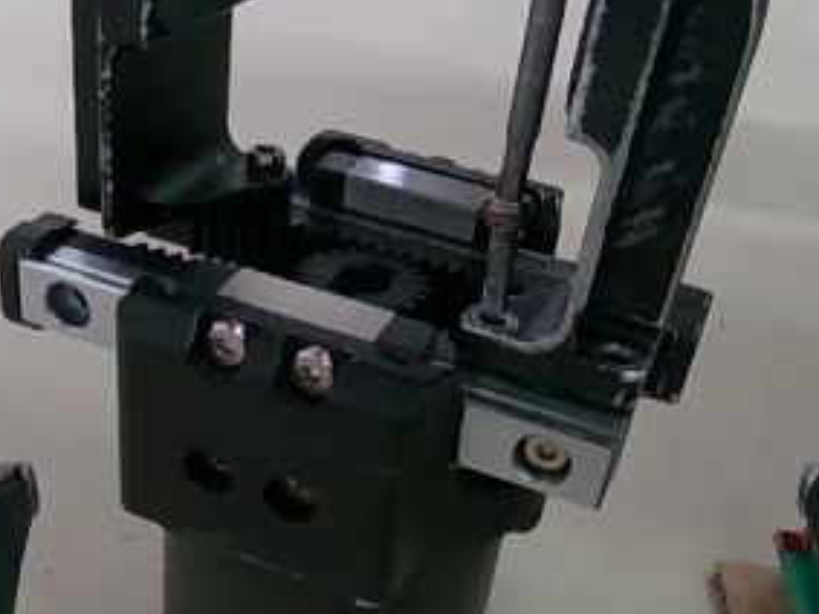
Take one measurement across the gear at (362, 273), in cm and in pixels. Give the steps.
True size ≈ 1.6 cm
Opposite edges: (310, 258), (426, 293)
Apparent size = √((426 - 310)² + (293 - 258)²) = 121 px
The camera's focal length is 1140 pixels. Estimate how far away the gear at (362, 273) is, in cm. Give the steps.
Depth = focal length · true size / apparent size = 1140 · 1.6 / 121 = 15.1 cm
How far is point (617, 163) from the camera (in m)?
0.107
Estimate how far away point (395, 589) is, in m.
0.132
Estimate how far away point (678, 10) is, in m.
0.101
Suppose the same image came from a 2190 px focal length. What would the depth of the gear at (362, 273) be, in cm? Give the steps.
Depth = focal length · true size / apparent size = 2190 · 1.6 / 121 = 29.0 cm
